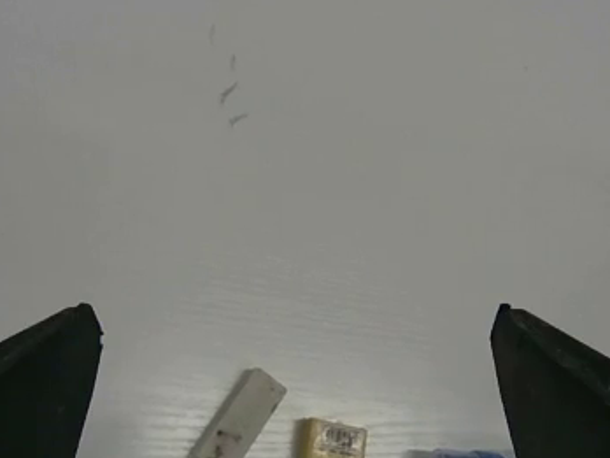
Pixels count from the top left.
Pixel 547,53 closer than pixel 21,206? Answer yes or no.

no

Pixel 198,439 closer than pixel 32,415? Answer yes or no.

no

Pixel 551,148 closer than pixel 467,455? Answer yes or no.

no

